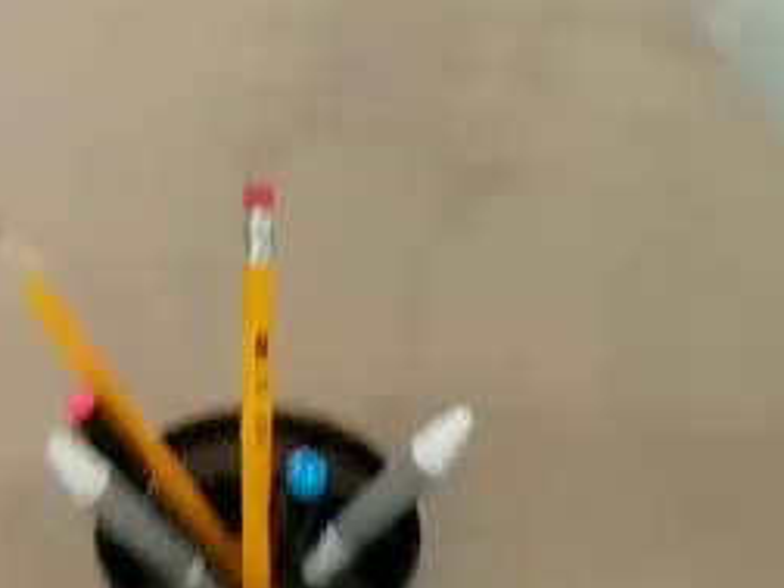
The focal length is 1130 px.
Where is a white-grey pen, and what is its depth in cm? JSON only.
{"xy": [434, 452], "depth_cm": 27.5}
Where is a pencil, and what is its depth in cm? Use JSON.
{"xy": [253, 577], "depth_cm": 24.6}
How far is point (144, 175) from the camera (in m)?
0.527
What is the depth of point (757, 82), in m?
2.203
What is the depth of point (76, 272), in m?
0.468
